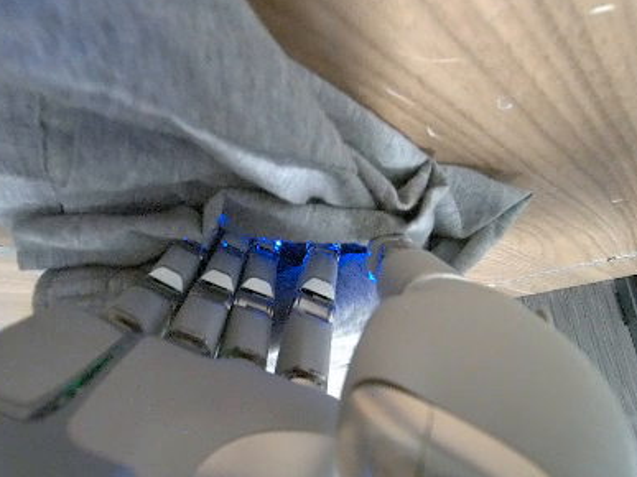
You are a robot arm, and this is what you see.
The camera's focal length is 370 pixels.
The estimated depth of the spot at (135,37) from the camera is 77 mm.
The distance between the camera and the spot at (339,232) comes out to 136 mm.
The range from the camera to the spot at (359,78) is 121 mm.
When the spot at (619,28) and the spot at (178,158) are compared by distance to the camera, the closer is the spot at (178,158).
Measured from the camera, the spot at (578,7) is 115 mm away.
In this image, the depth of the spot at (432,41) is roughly 114 mm.
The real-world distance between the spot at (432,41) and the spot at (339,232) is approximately 59 mm.
